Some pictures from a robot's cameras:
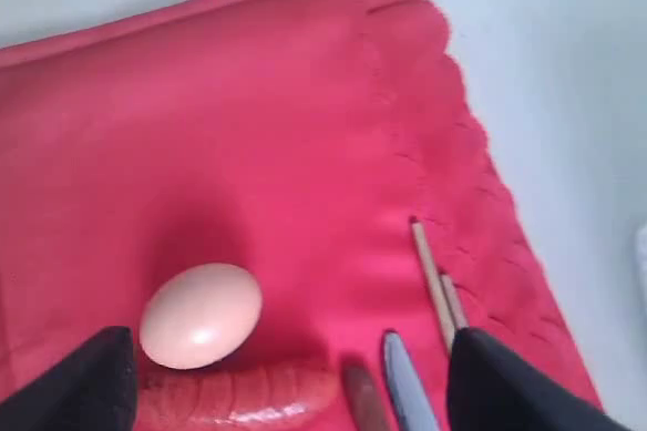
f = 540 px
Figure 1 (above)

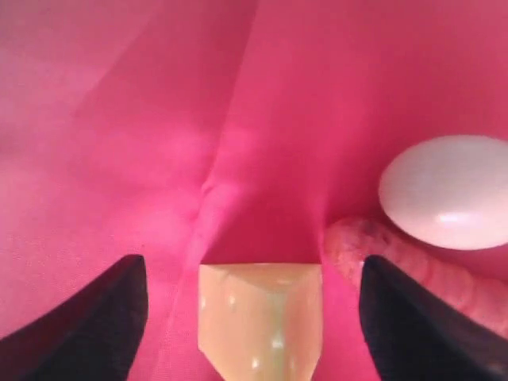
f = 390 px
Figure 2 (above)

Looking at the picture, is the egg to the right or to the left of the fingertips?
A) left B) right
B) right
